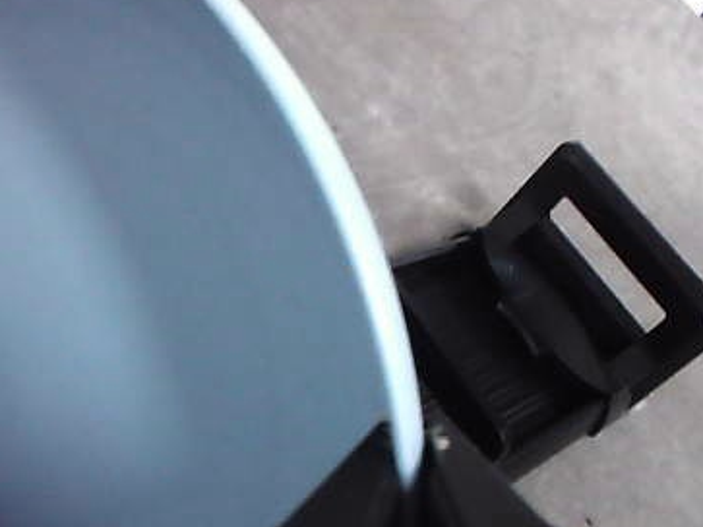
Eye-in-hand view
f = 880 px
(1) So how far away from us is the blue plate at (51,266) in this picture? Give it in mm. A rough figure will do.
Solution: 174 millimeters
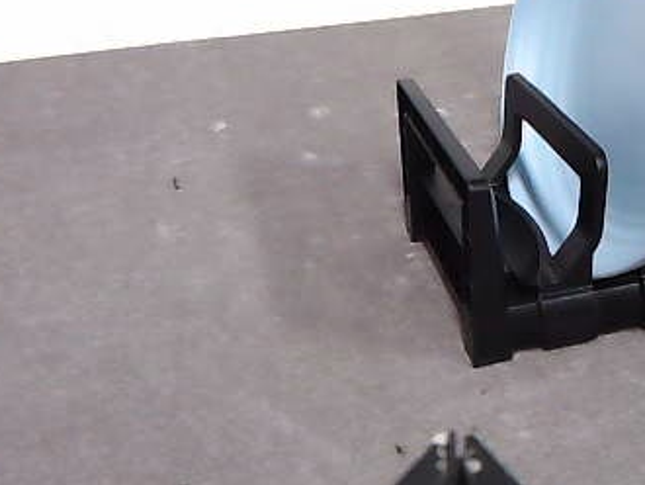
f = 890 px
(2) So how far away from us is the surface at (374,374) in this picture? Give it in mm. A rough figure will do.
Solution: 342 millimeters
